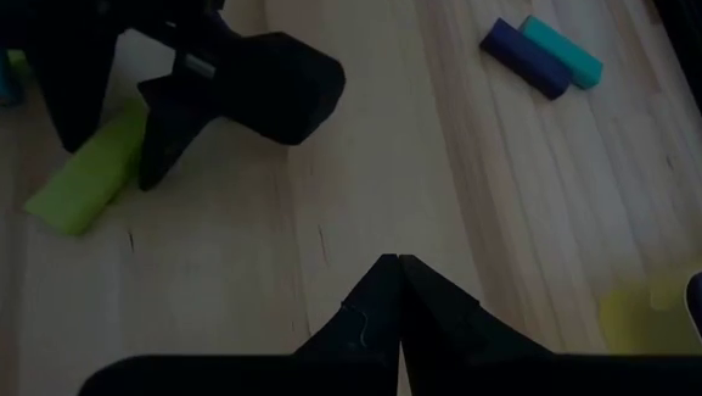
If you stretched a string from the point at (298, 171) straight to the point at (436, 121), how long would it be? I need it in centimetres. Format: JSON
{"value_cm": 10.7}
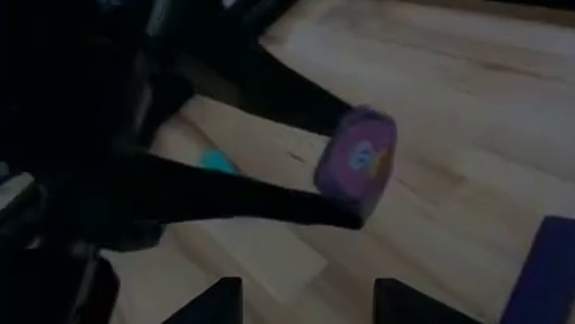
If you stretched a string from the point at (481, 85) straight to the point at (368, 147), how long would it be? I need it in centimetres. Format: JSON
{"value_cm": 27.0}
